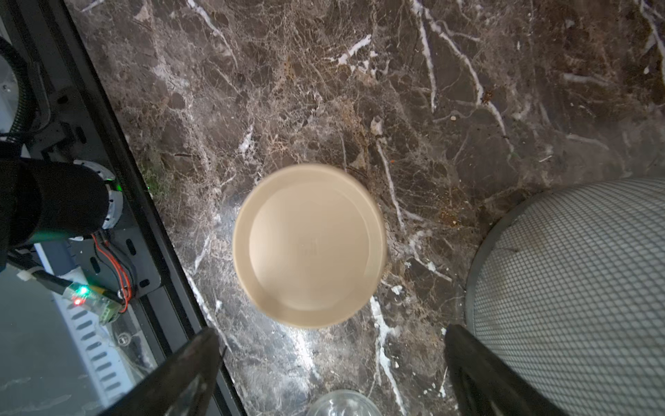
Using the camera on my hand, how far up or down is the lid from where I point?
Estimate: 1.9 cm up.

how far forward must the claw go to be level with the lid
I'd say 3.5 cm.

